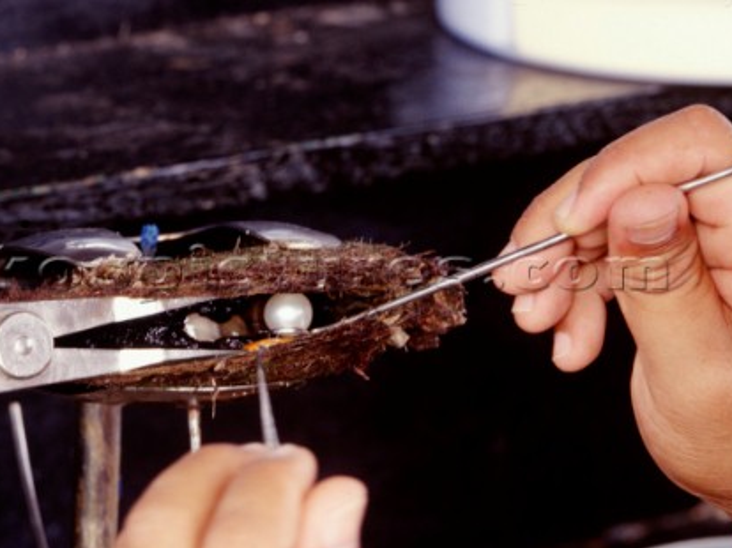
The z-distance from the camera to the white pearl at 289,313 is 18.7 inches.
The thin metal rod at 266,405 lies at roughly 17.2 inches from the camera.
The real-world width of the white pearl at 289,313 is close to 0.5 inches.
As the crow flies, the open oyster at 236,299 to the thin metal rod at 266,405 is 2.4 inches.
